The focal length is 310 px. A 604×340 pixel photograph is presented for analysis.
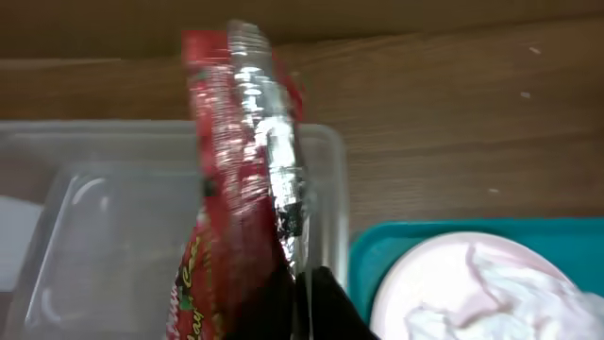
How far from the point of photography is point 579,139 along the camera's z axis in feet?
1.08

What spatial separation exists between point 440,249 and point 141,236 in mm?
305

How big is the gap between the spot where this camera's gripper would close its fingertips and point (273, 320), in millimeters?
35

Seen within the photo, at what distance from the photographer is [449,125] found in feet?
1.14

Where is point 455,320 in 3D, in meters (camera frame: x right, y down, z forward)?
(0.136, 0.133, 0.270)

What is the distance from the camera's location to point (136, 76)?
16.15 inches

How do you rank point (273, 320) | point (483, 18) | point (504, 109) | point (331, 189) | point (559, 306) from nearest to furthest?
1. point (273, 320)
2. point (331, 189)
3. point (559, 306)
4. point (504, 109)
5. point (483, 18)

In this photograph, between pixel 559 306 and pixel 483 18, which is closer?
pixel 559 306

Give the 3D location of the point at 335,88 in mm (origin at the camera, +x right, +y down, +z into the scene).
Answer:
(40, -101, 376)

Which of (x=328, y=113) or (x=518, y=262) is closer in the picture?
(x=518, y=262)

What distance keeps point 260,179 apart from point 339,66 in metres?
0.33

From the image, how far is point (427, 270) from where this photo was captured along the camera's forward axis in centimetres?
28.4

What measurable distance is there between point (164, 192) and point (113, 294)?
0.11 metres

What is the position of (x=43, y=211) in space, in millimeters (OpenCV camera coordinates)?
(-271, 42, 318)

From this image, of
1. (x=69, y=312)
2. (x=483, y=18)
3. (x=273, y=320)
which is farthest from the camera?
(x=483, y=18)

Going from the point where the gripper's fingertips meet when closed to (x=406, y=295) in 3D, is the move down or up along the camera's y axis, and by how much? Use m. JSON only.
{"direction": "down", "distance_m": 0.080}

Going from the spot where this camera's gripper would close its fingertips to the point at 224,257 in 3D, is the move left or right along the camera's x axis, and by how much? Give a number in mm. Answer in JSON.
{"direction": "left", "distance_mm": 23}

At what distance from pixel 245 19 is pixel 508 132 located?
1.080 ft

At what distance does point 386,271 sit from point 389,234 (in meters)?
0.04

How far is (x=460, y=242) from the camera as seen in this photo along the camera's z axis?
281 mm

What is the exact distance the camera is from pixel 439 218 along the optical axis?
12.20 inches

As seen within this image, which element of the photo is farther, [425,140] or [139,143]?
[425,140]

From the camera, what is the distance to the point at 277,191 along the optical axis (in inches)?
3.67

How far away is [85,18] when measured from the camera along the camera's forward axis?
35.7cm

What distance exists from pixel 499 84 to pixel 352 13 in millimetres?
193

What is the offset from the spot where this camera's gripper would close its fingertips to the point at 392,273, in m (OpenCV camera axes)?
(0.082, 0.059, 0.182)

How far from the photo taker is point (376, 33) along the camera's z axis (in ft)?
1.29
